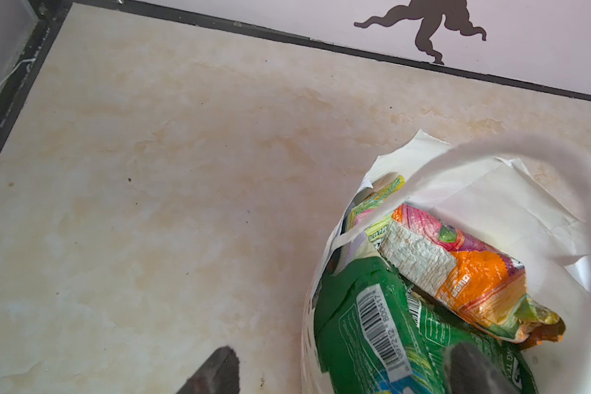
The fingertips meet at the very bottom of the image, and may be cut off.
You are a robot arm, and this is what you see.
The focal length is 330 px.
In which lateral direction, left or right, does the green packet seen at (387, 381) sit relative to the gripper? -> The green packet seen at (387, 381) is positioned to the gripper's right.
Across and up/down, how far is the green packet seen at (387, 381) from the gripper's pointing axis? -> The alignment correction needed for the green packet seen at (387, 381) in the tool frame is 20 mm to the right and 47 mm down.
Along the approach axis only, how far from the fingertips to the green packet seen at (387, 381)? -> In the pointing direction, the distance still to close between the jaws and the green packet seen at (387, 381) is 27 mm.
